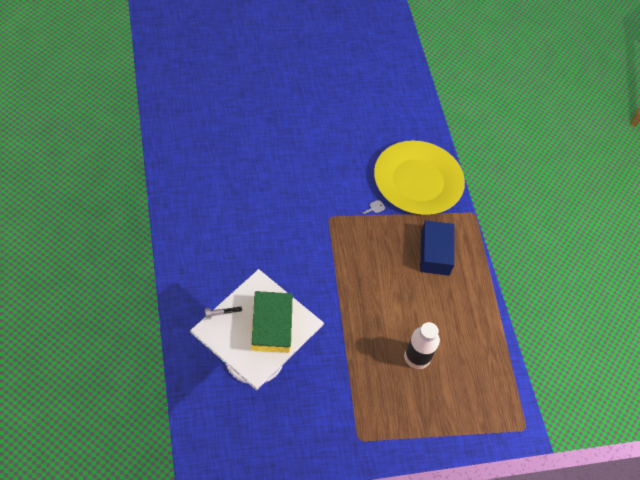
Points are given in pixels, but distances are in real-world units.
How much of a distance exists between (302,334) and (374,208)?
0.394 meters

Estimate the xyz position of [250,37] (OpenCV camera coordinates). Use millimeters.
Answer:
(-155, -451, 2022)

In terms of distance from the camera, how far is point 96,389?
8.000 ft

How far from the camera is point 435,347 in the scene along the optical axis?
156.7cm

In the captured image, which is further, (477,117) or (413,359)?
(477,117)

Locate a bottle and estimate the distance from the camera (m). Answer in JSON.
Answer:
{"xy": [422, 346], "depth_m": 1.560}

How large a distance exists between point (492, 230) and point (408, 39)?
96.3 centimetres

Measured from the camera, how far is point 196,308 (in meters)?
1.643

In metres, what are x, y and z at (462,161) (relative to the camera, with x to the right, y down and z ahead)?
(0.471, -0.260, 3.004)

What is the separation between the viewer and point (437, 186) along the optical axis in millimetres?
1847

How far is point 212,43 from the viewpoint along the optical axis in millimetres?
2000

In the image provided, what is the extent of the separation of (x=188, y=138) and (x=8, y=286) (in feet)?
3.313

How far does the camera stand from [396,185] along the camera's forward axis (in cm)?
183.7

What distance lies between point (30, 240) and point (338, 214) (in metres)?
1.246

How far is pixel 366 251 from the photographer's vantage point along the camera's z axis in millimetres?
1748

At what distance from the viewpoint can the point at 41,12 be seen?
3.160 m

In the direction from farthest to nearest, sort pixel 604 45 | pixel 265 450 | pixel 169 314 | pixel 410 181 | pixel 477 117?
pixel 604 45 > pixel 477 117 > pixel 410 181 > pixel 169 314 > pixel 265 450

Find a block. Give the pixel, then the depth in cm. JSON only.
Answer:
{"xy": [437, 248], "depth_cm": 172.1}

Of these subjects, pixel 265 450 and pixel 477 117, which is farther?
pixel 477 117
